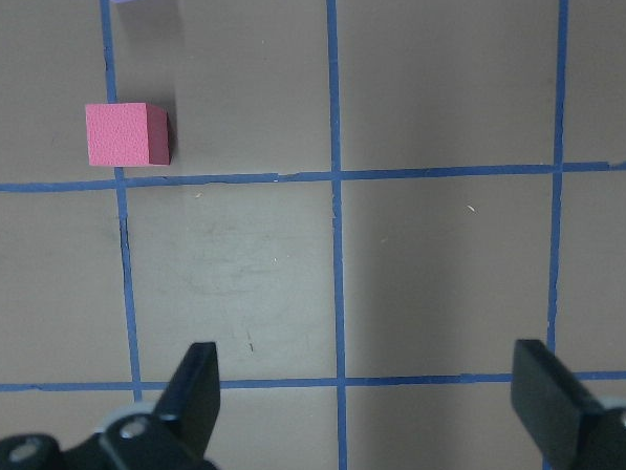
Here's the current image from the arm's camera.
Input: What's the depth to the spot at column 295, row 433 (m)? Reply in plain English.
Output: That's 0.580 meters.
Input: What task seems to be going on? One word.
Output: Manipulation
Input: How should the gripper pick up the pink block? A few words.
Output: Grasp it by opposite sides
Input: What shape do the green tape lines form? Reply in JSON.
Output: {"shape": "grid", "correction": "the tape lines are blue, not green"}
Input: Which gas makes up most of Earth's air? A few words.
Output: Nitrogen, about 78 percent
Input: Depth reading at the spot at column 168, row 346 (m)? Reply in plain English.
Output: Its depth is about 0.573 meters.
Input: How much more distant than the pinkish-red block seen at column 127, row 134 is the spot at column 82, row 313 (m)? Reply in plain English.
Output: About 0.093 meters further away.
